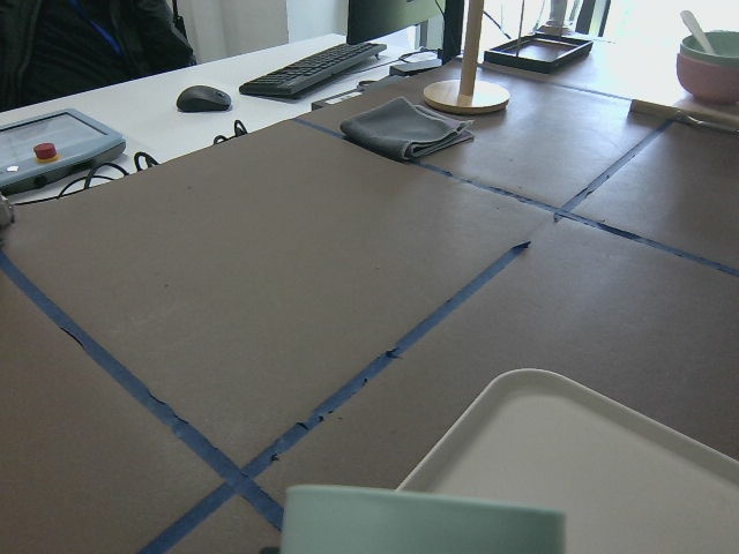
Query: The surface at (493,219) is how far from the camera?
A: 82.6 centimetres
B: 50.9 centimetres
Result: B
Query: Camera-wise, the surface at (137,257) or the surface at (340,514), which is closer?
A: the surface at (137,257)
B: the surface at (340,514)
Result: B
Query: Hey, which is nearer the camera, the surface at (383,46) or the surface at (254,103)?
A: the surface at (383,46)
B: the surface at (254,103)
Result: B
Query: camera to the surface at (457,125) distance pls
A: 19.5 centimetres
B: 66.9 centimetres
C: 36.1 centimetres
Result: B
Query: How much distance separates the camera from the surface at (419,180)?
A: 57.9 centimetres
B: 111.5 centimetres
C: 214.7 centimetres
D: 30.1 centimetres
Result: A
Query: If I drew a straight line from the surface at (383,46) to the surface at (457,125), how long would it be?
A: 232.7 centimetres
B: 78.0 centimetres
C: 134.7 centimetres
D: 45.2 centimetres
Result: B
